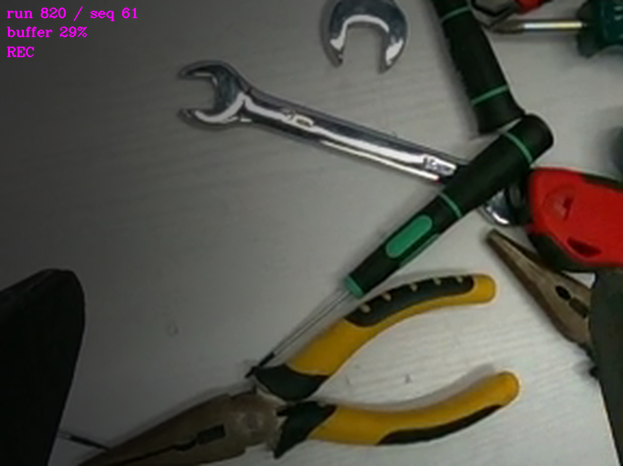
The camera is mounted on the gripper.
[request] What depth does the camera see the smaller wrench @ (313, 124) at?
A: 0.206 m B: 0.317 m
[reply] B
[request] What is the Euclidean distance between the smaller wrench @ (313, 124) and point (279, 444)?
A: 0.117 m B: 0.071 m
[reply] A
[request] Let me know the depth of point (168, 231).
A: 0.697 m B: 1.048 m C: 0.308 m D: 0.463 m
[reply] C
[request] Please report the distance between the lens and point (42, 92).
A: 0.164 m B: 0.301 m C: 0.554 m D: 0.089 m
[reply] B
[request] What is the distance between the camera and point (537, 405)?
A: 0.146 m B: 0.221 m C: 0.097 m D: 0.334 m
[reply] D
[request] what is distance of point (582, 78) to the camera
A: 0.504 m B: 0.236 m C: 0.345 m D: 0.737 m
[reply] C
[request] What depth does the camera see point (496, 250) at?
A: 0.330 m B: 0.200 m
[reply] A
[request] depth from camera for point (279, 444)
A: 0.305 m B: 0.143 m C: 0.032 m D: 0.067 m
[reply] A
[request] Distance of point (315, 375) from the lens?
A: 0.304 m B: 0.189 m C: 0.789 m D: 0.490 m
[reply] A
